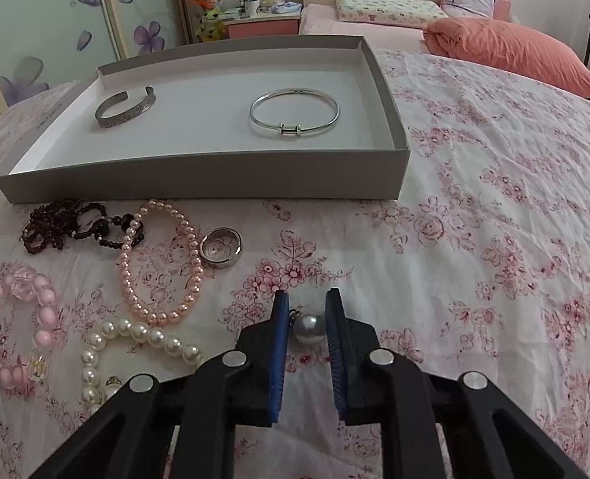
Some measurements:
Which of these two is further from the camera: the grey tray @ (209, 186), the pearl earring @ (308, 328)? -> grey tray
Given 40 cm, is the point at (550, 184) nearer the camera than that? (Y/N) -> Y
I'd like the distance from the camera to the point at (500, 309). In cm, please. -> 12.1
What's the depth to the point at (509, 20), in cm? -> 137.1
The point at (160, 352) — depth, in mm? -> 122
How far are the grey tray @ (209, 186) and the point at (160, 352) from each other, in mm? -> 91
